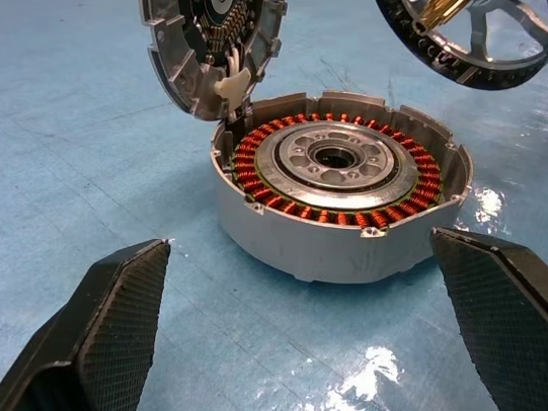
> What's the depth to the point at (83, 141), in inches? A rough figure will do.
7 in
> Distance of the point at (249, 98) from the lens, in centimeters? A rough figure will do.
16 cm
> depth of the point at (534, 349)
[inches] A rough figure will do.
3 in
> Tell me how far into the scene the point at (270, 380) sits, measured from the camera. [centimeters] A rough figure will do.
11 cm
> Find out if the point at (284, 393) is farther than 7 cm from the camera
yes
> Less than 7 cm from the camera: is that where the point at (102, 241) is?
no
